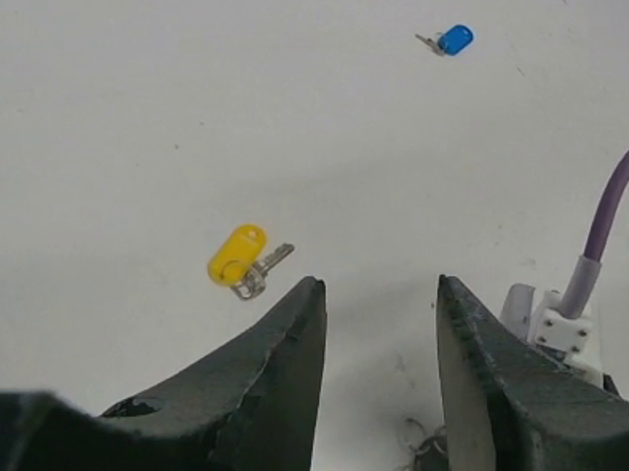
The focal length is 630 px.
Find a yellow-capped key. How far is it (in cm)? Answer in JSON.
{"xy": [232, 261], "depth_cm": 40.1}
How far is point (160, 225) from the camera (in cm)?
39.6
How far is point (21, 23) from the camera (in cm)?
41.9
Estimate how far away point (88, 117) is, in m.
0.409
